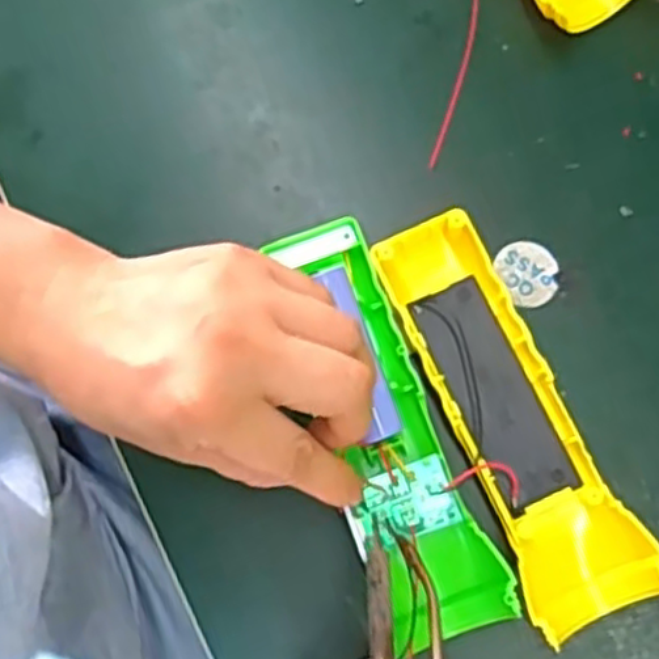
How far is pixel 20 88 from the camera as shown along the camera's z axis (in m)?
0.38

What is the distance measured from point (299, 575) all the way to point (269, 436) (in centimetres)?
9.3

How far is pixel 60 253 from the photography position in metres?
0.29

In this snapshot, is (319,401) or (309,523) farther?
(309,523)

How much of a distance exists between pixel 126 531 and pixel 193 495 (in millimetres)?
93

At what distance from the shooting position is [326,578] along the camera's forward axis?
0.34 metres

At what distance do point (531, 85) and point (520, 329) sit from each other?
110mm

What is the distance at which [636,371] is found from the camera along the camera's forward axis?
347mm

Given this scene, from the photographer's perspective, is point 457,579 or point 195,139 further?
point 195,139

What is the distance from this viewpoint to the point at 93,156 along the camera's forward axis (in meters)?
0.37

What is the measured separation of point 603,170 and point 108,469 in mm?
285

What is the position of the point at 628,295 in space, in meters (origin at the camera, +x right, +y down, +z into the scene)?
(0.122, -0.014, 0.352)

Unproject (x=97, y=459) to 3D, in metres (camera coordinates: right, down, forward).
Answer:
(-0.118, 0.066, 0.451)

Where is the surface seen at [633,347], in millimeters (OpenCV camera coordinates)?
(123, 7, 349)

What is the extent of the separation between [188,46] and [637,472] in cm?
25.7

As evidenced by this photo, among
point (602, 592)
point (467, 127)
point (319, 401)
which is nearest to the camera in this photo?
point (319, 401)

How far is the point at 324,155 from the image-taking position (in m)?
0.37

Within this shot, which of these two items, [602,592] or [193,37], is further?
[193,37]

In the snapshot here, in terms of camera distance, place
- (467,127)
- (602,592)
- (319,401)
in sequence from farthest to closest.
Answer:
(467,127) → (602,592) → (319,401)

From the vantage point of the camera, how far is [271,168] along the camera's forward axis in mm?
366

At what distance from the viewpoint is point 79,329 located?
0.918 ft

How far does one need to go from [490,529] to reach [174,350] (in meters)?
0.14

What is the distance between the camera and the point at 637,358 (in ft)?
1.14
